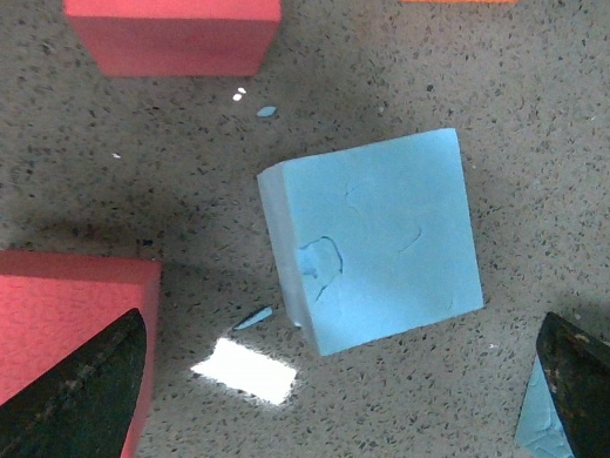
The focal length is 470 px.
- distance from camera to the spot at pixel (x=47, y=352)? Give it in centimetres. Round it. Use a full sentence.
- From the lens, the spot at pixel (x=47, y=352) is about 12 cm away.
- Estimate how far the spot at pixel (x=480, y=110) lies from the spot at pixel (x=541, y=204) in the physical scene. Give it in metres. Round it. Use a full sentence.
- The spot at pixel (x=541, y=204) and the spot at pixel (x=480, y=110) sit about 0.06 m from each other.
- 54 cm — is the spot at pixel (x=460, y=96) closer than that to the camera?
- Yep.
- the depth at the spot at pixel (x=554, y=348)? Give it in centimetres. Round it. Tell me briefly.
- The spot at pixel (x=554, y=348) sits 10 cm from the camera.
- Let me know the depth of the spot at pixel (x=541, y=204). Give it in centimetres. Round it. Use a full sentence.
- The z-distance from the camera to the spot at pixel (x=541, y=204) is 23 cm.
